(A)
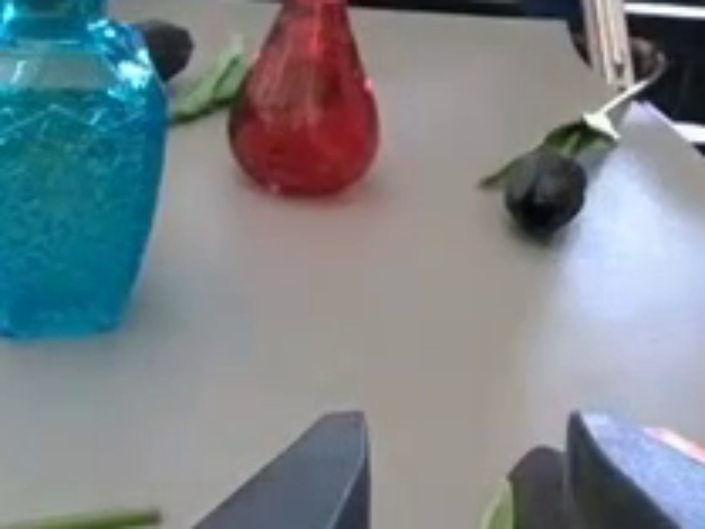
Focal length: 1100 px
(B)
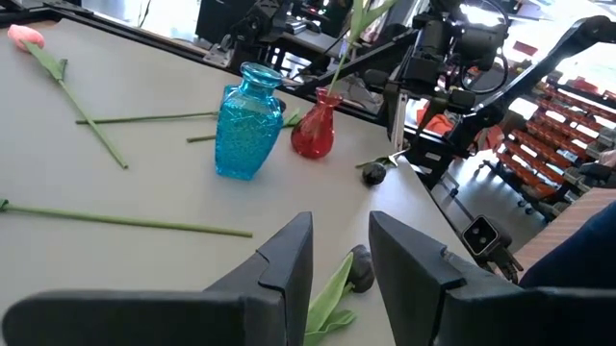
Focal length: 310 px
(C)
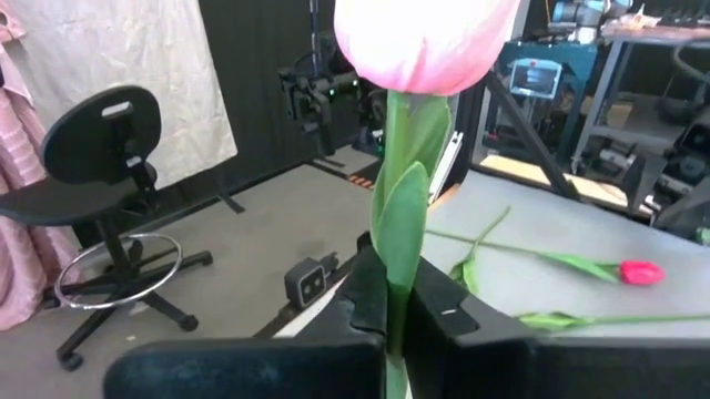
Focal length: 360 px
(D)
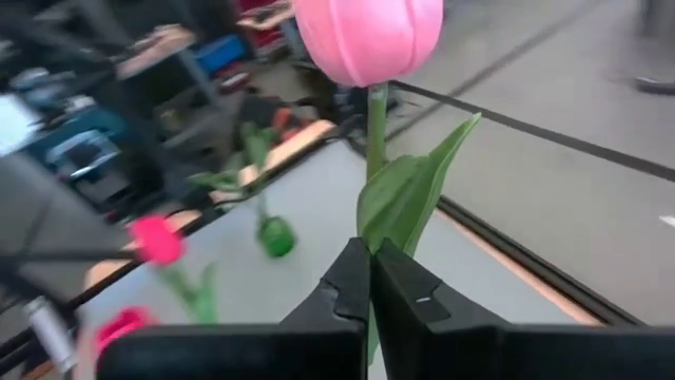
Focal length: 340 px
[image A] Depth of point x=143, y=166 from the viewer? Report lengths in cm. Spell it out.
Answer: thirty-five centimetres
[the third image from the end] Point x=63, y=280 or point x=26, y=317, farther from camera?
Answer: point x=63, y=280
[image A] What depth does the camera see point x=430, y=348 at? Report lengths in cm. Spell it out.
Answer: forty centimetres
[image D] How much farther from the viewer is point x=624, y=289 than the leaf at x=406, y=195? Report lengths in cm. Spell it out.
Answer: one hundred three centimetres
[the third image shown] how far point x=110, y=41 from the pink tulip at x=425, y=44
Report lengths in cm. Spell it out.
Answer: one hundred eighty-nine centimetres
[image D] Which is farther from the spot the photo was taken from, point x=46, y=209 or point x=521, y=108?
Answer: point x=46, y=209
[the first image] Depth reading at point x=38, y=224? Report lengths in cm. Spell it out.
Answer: thirty-four centimetres
